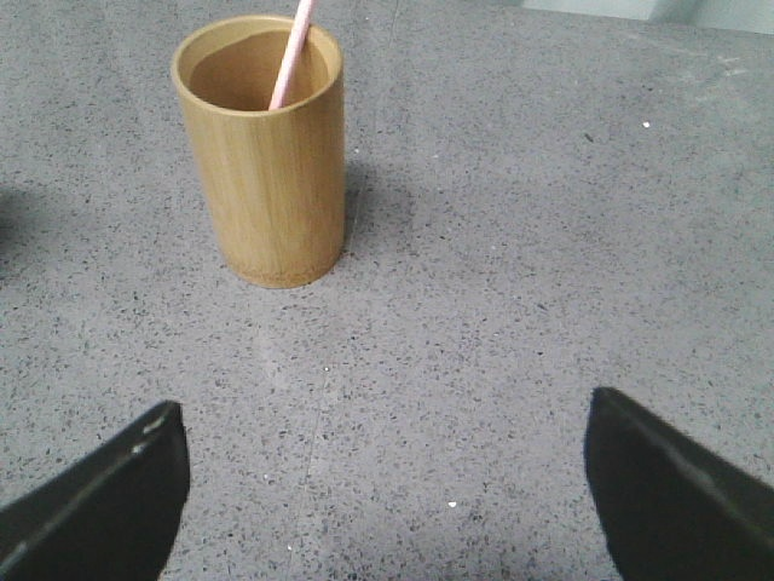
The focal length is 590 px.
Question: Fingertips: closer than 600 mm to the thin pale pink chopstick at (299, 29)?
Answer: Yes.

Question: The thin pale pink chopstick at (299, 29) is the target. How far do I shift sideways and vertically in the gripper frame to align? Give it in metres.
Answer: It's 0.046 m left and 0.081 m up in the gripper's frame.

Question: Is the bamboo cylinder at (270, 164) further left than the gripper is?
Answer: Yes.

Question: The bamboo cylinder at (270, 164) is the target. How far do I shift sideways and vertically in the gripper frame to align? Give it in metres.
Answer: The sideways and vertical offset from the gripper's axis to the bamboo cylinder at (270, 164) is 0.057 m left and 0.022 m up.

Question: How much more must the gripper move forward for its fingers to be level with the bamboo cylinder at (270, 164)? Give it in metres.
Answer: 0.180 m along the approach axis.

